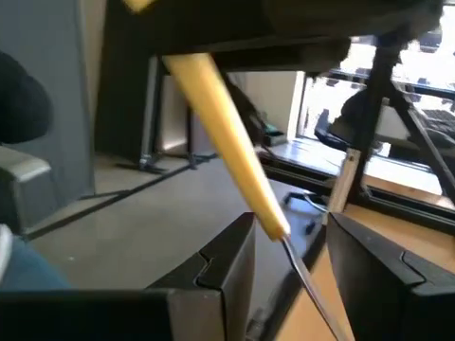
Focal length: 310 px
I can touch the pale yellow handle located at (227, 142) with my fingertips by moving 0.02 m to the left, 0.03 m up and 0.00 m forward.
